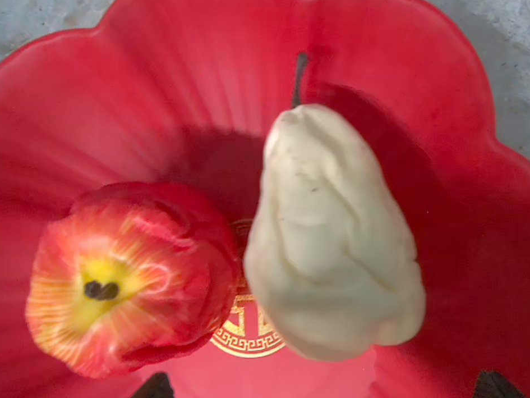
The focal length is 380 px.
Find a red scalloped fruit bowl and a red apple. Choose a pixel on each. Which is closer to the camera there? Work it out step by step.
Red scalloped fruit bowl: at (13, 127), depth ≈ 16.1 cm
Red apple: at (123, 279), depth ≈ 12.1 cm
Comparison: 12.1 < 16.1
Closer to the camera: red apple
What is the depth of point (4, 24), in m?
0.22
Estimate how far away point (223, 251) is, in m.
0.14
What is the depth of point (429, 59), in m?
0.15
